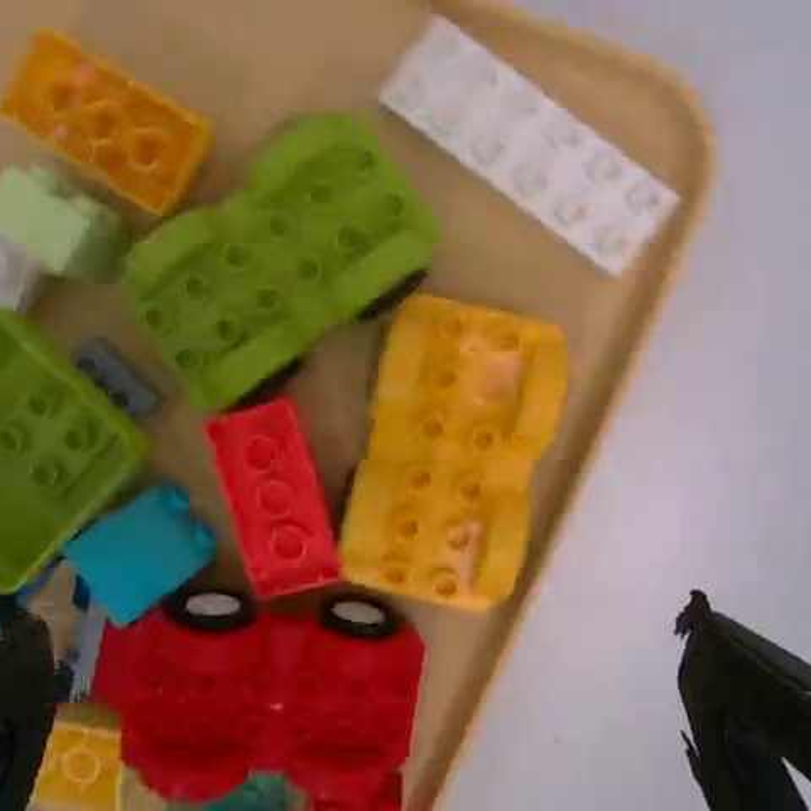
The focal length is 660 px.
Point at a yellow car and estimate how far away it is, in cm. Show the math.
Location: (451, 450)
Endpoints: (421, 601), (490, 308)
Apparent span = √((490 − 421)² + (601 − 308)²) = 301 px
Physical span ≈ 9.5 cm
Distance = focal length × physical span / apparent span = 660 × 9.5 / 301 = 20.8 cm
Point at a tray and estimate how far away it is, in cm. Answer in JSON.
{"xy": [318, 53], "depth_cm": 21.9}
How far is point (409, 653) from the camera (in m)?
0.212
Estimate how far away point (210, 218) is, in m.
0.201
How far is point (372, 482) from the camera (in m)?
0.207
